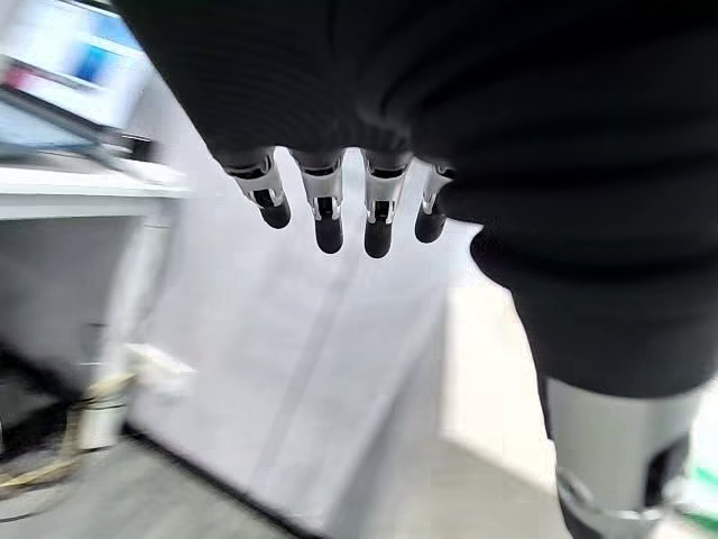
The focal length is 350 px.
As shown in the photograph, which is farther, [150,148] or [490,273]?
[150,148]

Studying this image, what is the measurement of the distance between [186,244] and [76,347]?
41.2 cm

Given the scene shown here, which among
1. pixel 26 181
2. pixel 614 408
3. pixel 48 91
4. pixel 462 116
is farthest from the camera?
pixel 48 91

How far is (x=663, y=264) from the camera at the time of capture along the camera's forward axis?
55 mm

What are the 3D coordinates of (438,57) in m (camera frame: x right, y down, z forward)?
(0.010, -0.032, 0.049)

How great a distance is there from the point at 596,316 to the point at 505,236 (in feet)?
0.071

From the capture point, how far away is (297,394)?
31.04 inches

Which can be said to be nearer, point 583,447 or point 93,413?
point 583,447

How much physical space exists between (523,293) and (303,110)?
59 mm

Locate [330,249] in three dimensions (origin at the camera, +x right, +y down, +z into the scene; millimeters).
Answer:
(-20, -22, 194)

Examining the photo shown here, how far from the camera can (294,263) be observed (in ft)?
2.382

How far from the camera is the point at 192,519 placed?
2.666ft

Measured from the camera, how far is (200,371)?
2.735 feet

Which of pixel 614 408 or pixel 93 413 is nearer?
pixel 614 408

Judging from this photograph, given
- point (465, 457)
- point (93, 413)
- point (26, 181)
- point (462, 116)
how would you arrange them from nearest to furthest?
point (462, 116) < point (465, 457) < point (26, 181) < point (93, 413)

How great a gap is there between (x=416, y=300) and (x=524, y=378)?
0.404 m

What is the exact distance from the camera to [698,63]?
37 millimetres

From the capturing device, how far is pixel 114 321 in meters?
0.765

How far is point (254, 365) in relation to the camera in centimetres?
79.9

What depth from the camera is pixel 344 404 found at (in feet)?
2.519

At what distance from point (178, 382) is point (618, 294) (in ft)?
3.155

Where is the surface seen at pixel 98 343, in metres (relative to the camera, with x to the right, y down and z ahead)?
(-0.645, 0.128, 0.848)
